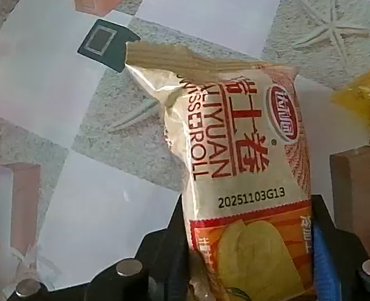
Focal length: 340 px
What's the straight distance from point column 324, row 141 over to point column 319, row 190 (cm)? 2.2 centimetres
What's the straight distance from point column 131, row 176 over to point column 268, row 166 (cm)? 6.1 centimetres
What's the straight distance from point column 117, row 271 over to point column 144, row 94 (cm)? 8.1 centimetres
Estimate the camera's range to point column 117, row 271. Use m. 0.082 metres
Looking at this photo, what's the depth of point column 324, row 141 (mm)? 140 millimetres
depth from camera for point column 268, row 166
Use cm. 9.5 centimetres
